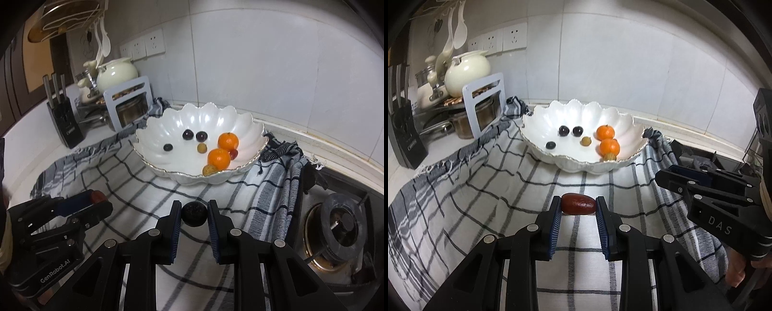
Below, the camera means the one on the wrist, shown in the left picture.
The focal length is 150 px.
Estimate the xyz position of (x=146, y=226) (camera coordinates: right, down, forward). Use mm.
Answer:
(-77, 101, 215)

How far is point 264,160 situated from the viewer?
0.299 m

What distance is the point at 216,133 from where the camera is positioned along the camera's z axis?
0.382 metres

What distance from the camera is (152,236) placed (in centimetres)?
7.5

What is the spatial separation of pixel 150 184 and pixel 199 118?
0.232 meters

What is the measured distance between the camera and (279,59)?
236mm

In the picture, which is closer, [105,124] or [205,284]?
[205,284]

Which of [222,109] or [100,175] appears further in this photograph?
[222,109]

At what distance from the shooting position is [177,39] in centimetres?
32.5

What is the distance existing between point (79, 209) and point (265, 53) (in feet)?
1.479

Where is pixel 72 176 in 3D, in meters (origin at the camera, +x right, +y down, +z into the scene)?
(-0.354, 0.036, 0.319)

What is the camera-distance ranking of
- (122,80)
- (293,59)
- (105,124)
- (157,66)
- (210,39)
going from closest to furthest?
(293,59), (210,39), (122,80), (157,66), (105,124)

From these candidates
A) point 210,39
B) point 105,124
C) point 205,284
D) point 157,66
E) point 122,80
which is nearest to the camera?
point 205,284

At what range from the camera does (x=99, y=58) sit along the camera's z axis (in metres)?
0.370

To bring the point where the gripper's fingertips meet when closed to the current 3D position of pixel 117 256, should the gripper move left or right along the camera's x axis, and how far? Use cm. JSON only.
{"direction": "left", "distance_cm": 4.1}

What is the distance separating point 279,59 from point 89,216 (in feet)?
1.429

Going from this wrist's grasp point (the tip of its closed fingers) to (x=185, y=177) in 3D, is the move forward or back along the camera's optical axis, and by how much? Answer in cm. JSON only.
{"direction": "forward", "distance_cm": 7.7}

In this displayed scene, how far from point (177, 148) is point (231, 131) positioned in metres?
0.149

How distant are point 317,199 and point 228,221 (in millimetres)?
240

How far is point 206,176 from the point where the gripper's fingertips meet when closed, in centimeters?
8.3

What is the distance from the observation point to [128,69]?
0.387m

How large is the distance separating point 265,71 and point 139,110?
0.432 meters

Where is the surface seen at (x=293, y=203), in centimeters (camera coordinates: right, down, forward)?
(14.3, 5.6, 17.3)

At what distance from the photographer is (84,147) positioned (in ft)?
1.353

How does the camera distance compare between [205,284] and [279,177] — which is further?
[279,177]

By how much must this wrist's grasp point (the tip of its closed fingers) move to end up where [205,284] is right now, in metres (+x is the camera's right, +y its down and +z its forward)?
(0.012, 0.118, 0.014)

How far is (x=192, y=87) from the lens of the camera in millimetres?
421
